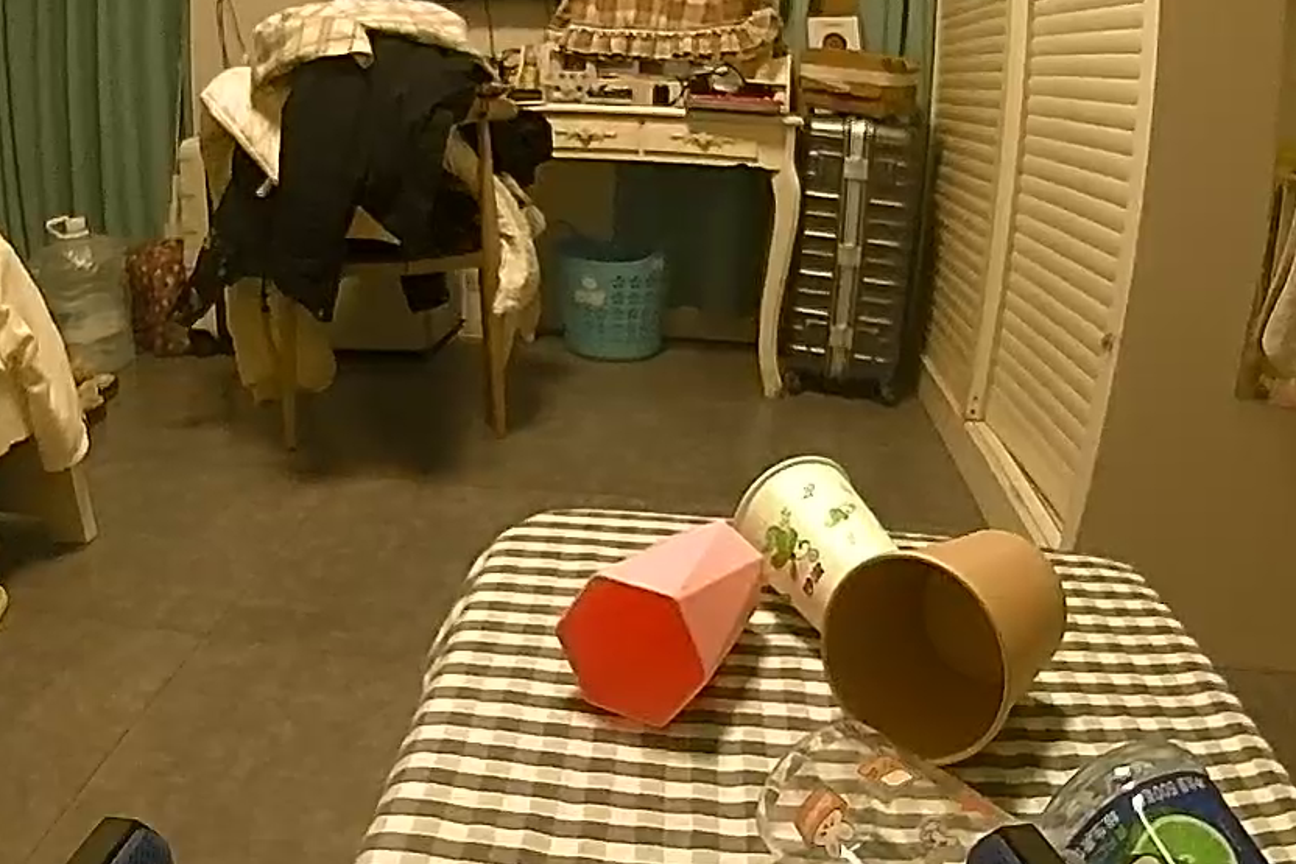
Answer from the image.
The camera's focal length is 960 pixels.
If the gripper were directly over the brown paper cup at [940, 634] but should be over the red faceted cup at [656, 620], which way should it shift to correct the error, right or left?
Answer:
left
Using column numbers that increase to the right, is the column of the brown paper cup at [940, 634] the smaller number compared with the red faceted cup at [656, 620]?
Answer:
no
